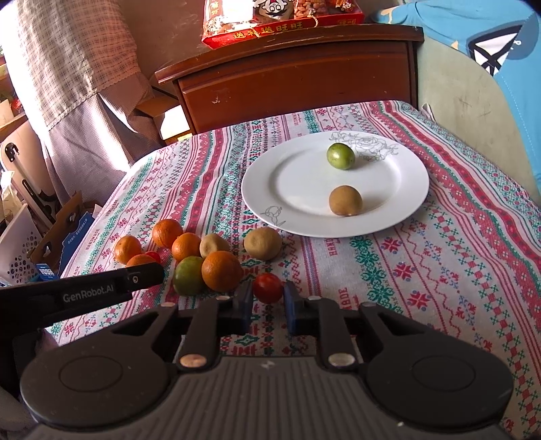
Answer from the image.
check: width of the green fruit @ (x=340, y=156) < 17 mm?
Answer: No.
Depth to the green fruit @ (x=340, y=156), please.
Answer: 264 mm.
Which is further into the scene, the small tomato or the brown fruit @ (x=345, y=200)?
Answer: The brown fruit.
